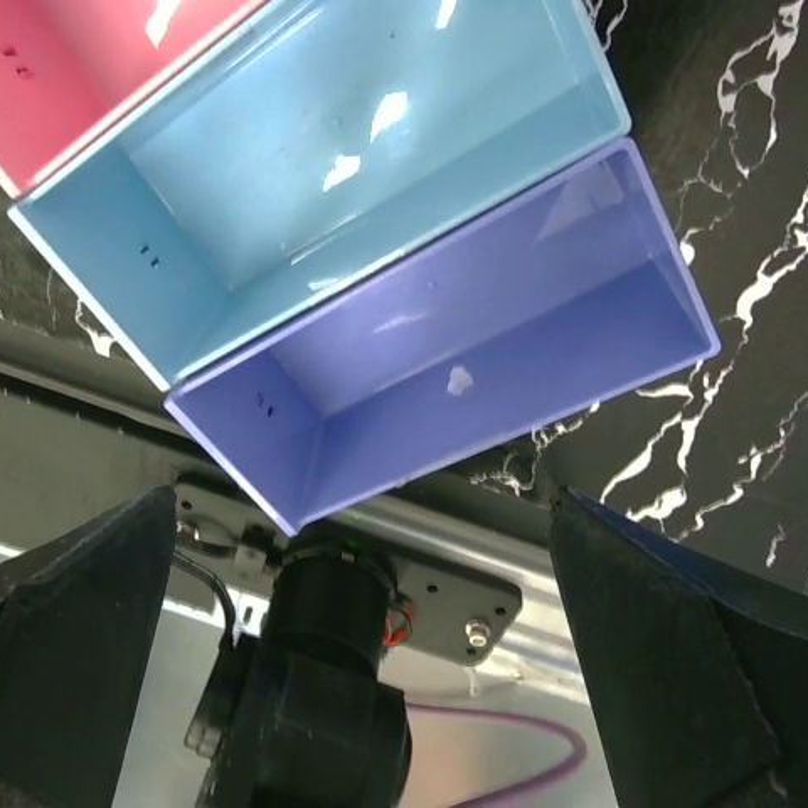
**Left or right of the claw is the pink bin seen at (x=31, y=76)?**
The pink bin seen at (x=31, y=76)? left.

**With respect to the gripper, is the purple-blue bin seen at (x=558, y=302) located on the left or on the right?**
Right, that's it.

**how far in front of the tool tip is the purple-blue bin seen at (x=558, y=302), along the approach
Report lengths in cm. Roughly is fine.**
That'd be 13 centimeters.

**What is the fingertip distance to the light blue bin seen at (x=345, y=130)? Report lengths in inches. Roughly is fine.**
About 6 inches.

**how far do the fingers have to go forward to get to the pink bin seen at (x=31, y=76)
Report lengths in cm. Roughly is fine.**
Close to 15 centimeters.

